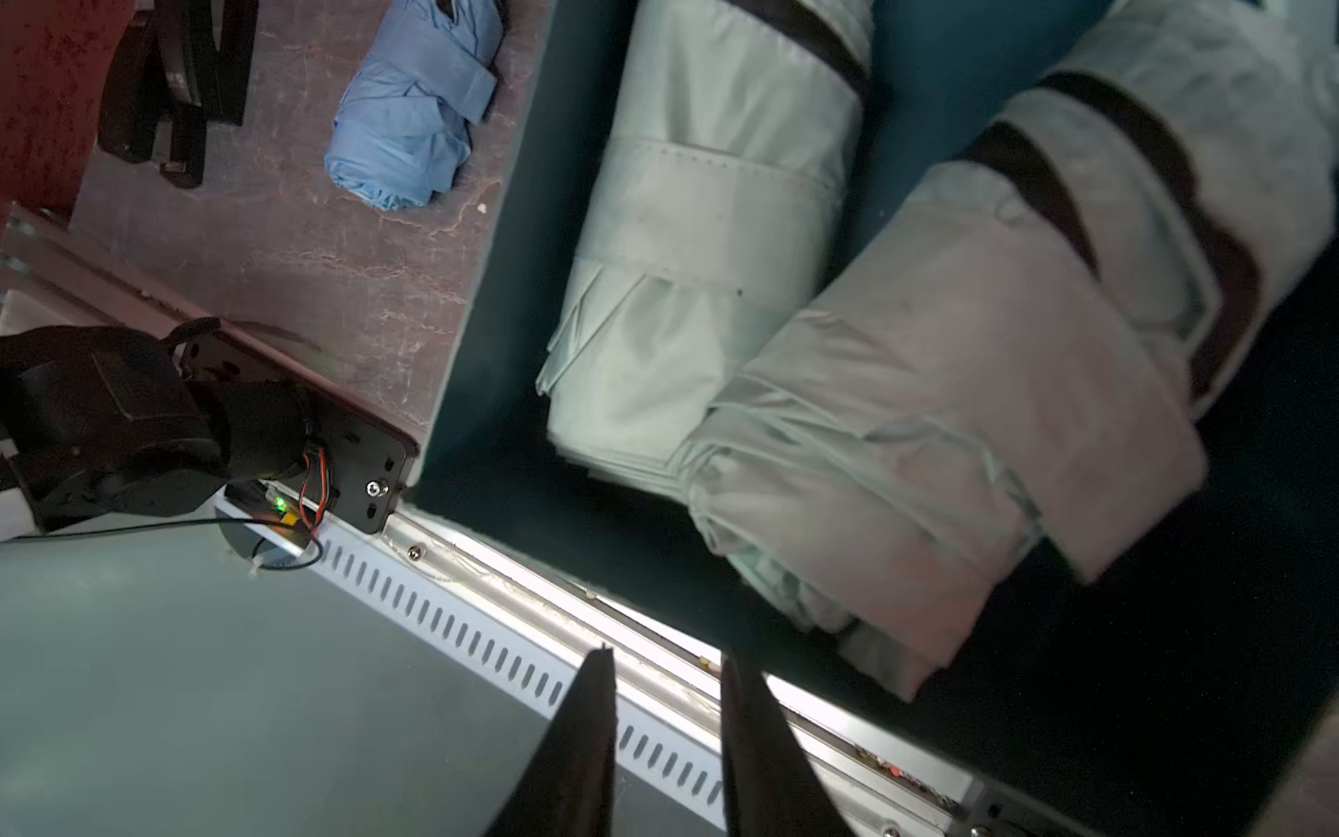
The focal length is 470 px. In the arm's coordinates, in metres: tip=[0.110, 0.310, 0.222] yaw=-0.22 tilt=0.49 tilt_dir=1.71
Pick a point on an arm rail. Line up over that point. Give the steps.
Arm rail: at (507, 644)
Spot straight below the gripper: (724, 491)
Offset right in the image ≈ -0.150 m
Offset up in the image ≈ -0.104 m
Image right, in the arm's axes = (cos(yaw), sin(yaw)) = (cos(-0.22), sin(-0.22)) = (0.976, -0.218)
Image up, in the arm's axes = (-sin(yaw), cos(yaw)) = (0.218, 0.976)
Move = offset right × image right + offset up × image up = -0.150 × (0.976, -0.218) + (-0.104) × (0.218, 0.976) = (-0.169, -0.069) m
New position = tip + move = (0.110, 0.310) + (-0.169, -0.069) = (-0.059, 0.241) m
Distance to move = √((-0.169)² + (-0.069)²) = 0.183 m
Already lined up (within 0.02 m)? 0.183 ≥ 0.02, so no
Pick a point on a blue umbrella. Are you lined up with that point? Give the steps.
Blue umbrella: at (413, 124)
Spot straight below the gripper: (724, 491)
Offset right in the image ≈ -0.189 m
Offset up in the image ≈ 0.212 m
Image right, in the arm's axes = (cos(yaw), sin(yaw)) = (cos(-0.22), sin(-0.22)) = (0.976, -0.218)
Image up, in the arm's axes = (-sin(yaw), cos(yaw)) = (0.218, 0.976)
Move = offset right × image right + offset up × image up = -0.189 × (0.976, -0.218) + 0.212 × (0.218, 0.976) = (-0.138, 0.248) m
New position = tip + move = (0.110, 0.310) + (-0.138, 0.248) = (-0.028, 0.558) m
Distance to move = √((-0.138)² + 0.248²) = 0.284 m
Lined up (within 0.02 m)? 0.284 ≥ 0.02, so no
